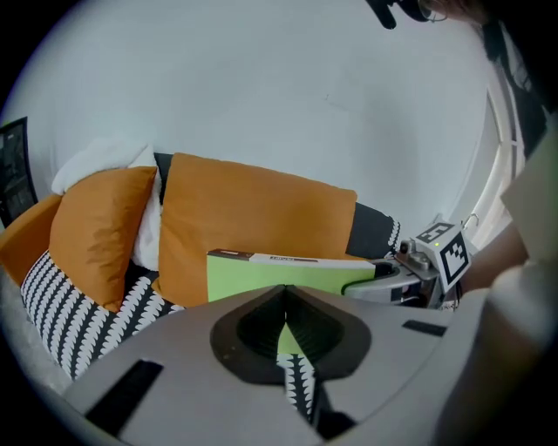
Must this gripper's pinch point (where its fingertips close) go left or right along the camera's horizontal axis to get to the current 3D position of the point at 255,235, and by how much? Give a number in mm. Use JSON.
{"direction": "left", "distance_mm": 66}

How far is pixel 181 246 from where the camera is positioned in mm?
268

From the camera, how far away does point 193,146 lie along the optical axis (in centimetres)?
36.2

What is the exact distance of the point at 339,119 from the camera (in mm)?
347

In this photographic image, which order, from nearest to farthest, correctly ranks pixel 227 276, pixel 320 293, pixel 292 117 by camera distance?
1. pixel 320 293
2. pixel 227 276
3. pixel 292 117

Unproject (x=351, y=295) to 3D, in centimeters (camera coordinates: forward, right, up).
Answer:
(14.1, 9.0, -9.2)

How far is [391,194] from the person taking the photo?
1.606ft

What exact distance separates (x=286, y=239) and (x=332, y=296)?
0.228 metres

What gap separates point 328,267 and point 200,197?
0.316 m

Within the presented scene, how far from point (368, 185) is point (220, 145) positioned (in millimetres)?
573

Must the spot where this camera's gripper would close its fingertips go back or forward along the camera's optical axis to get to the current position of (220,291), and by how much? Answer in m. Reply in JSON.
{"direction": "forward", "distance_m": 0.043}

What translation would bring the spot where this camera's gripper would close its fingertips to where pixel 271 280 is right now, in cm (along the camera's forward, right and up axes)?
(4.6, -1.9, -1.9)

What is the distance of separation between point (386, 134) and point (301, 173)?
0.380 metres

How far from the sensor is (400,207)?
0.527 metres

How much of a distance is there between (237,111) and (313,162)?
0.973ft

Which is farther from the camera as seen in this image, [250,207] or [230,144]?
[230,144]

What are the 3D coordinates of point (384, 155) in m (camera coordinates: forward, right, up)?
(0.404, 0.413, 0.266)

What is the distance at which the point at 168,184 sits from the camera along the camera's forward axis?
284 mm

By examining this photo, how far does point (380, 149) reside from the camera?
1.288 ft

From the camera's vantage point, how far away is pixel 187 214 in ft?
0.923

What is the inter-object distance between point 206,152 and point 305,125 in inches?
13.32

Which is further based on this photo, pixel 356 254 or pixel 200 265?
pixel 356 254

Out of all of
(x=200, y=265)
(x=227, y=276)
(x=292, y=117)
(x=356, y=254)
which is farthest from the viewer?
(x=356, y=254)

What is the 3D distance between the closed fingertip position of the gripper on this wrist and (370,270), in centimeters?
12.1

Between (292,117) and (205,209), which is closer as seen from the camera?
(205,209)

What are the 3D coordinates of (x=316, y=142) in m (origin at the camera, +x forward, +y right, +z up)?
(0.386, 0.121, 0.265)

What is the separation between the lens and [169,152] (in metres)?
0.355
